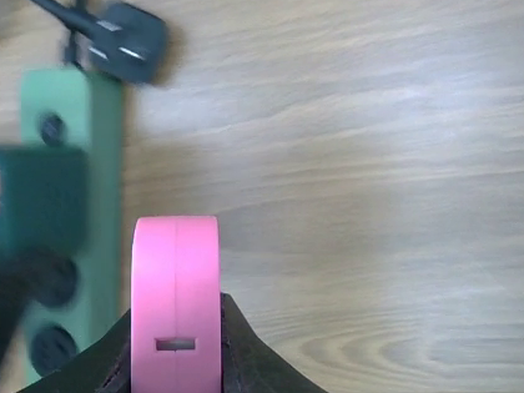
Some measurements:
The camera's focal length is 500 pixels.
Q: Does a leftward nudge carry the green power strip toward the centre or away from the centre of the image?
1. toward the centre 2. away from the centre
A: 2
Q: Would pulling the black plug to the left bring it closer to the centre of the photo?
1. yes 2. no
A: 2
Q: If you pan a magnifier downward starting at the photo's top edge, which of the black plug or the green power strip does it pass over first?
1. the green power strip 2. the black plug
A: 2
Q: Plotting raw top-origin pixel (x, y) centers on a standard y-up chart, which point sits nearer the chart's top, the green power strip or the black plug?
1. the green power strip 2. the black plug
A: 1
